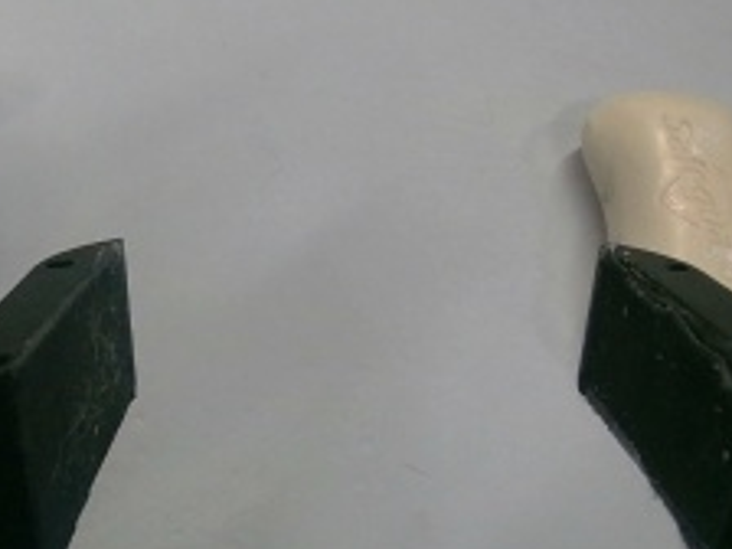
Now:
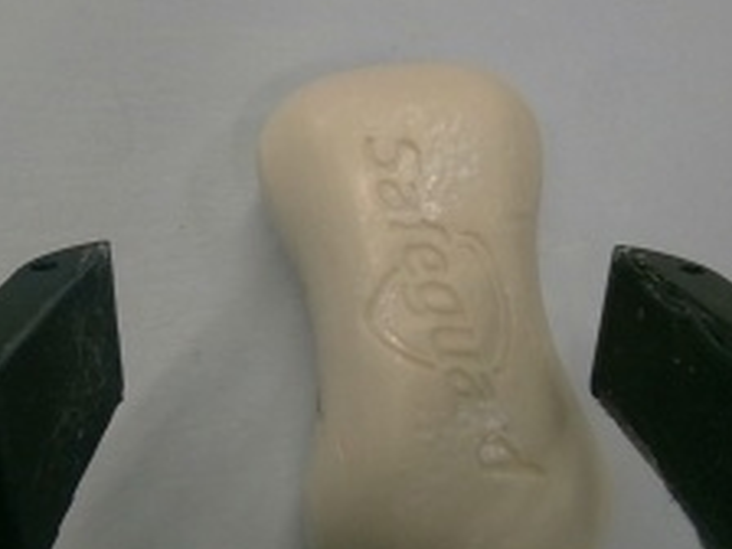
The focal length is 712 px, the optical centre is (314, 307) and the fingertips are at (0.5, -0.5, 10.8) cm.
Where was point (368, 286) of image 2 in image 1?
[663, 182]
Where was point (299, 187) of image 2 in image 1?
[617, 135]
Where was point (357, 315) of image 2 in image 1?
[655, 196]
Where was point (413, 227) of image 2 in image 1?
[688, 160]
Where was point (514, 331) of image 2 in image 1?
out of view
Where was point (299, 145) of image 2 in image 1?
[620, 114]
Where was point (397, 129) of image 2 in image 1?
[680, 113]
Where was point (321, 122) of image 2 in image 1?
[636, 104]
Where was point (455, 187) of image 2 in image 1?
[711, 146]
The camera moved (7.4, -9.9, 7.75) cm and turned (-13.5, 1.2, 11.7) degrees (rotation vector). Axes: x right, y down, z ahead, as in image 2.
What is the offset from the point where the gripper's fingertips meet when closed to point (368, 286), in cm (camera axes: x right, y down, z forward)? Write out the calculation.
In image 1: (663, 182)
Lens distortion: small
Corrected for the turn = (663, 182) rotated by (13.5, -1.2, -11.7) degrees = (621, -73)
Shift in y = -73 - 286 = -359 px
Pixels from centre = -73 - 307 = -380 px
Depth = (focal length × move down - pixels from centre × move ahead) / shift = (712 × (-9.9) - (-380) × 7.75) / (-359) = (-7048.8 - (-2945)) / (-359) = -4103.8 / (-359) = 11.4 cm
Right of the camera = (x - centre x) × depth / focal length = (368 - 314) × 11.4 / 712 = 0.9 cm
Down from the camera = (y - centre y) × depth / focal length = (286 - 307) × 11.4 / 712 = -0.3 cm
Offset = (right, down, depth) - fingertips = (0.9, -0.3, 11.4) - (0.5, -0.5, 10.8) = (0.4, 0.2, 0.6) cm
Between the fingers? maybe
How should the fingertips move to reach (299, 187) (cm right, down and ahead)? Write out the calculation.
In image 1: (617, 135)
Lens distortion: small
Corrected for the turn = (617, 135) rotated by (13.5, -1.2, -11.7) degrees = (567, -118)
Shift in y = -118 - 187 = -305 px
Pixels from centre = -118 - 307 = -425 px
Depth = (focal length × move down - pixels from centre × move ahead) / shift = (712 × (-9.9) - (-425) × 7.75) / (-305) = (-7048.8 - (-3293.75)) / (-305) = -3755.05 / (-305) = 12.3 cm
Right of the camera = (x - centre x) × depth / focal length = (299 - 314) × 12.3 / 712 = -0.3 cm
Down from the camera = (y - centre y) × depth / focal length = (187 - 307) × 12.3 / 712 = -2.1 cm
Offset = (right, down, depth) - fingertips = (-0.3, -2.1, 12.3) - (0.5, -0.5, 10.8) = (-0.8, -1.6, 1.5) cm
Between the fingers? no
